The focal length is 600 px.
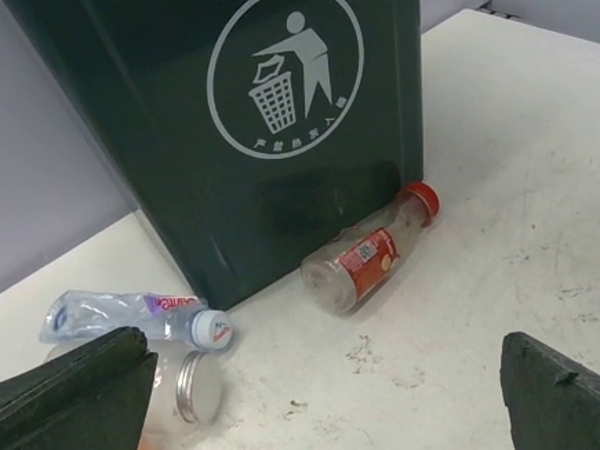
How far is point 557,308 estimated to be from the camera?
0.464m

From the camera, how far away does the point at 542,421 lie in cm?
11.1

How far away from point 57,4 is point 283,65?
0.151 meters

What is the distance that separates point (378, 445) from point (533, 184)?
30.9cm

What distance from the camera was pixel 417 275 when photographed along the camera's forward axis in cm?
52.9

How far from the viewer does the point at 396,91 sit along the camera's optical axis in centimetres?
51.7

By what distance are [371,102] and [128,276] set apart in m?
0.304

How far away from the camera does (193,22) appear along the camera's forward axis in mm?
387

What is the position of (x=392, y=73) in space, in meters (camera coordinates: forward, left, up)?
(0.502, -0.078, 0.125)

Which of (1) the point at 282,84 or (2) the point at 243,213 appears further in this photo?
(2) the point at 243,213

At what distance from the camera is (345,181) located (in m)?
0.539

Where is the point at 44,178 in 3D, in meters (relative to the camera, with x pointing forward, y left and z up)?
(0.637, 0.261, 0.046)

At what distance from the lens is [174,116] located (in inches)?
16.30

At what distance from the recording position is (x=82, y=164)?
653 mm

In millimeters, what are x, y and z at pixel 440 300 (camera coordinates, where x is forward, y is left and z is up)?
(501, -121, -64)

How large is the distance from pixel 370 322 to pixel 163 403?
0.181 metres

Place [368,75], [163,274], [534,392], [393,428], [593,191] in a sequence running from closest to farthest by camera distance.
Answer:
[534,392], [393,428], [368,75], [593,191], [163,274]

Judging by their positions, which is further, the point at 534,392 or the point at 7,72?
the point at 7,72

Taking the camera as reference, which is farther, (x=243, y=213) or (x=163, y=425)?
(x=243, y=213)

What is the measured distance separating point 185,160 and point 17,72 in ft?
0.819

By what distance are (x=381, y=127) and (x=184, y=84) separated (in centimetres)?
19.3

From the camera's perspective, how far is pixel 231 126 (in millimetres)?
441

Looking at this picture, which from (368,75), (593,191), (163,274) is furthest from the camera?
(163,274)
